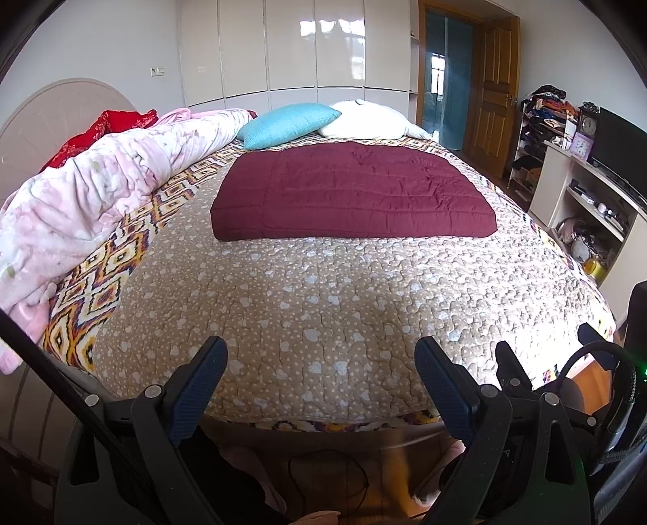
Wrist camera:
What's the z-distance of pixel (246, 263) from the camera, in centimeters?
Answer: 39.8 centimeters
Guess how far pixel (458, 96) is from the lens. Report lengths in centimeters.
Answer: 251.8 centimeters
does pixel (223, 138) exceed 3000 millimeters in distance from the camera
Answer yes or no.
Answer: no
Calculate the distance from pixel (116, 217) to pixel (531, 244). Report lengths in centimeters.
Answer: 112.2 centimeters
